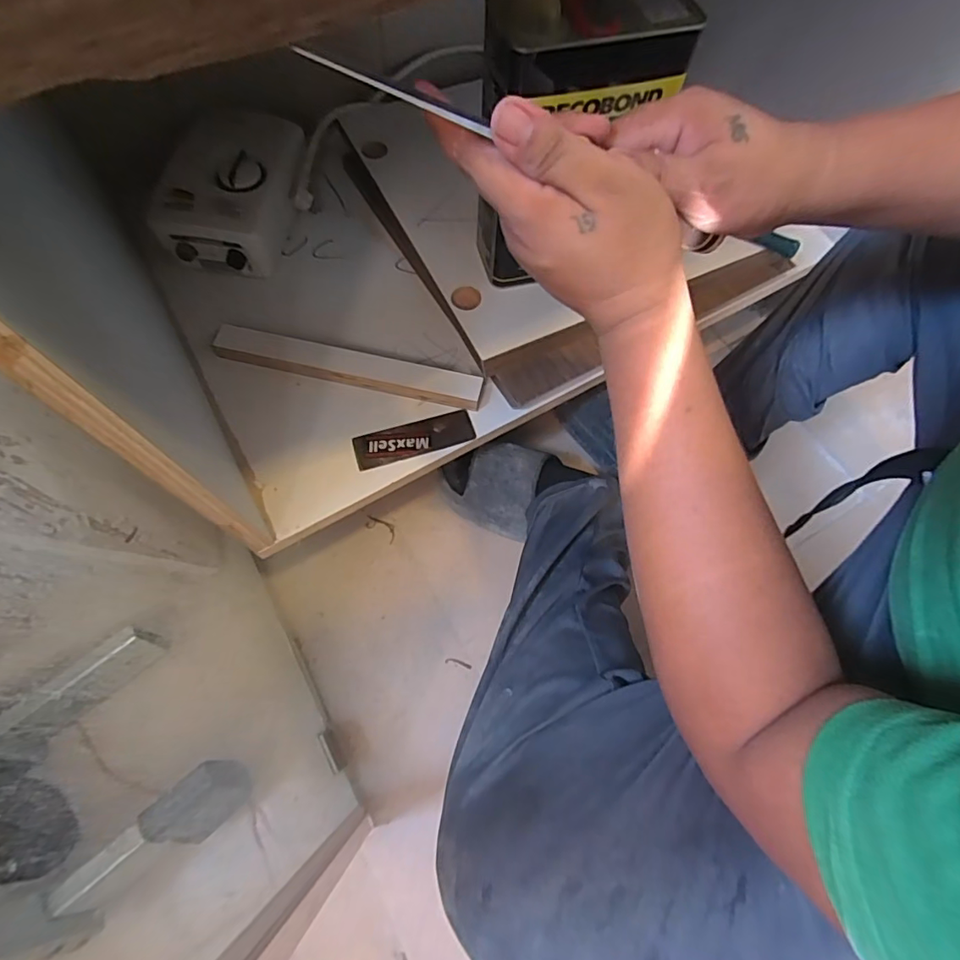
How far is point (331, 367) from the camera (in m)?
0.58
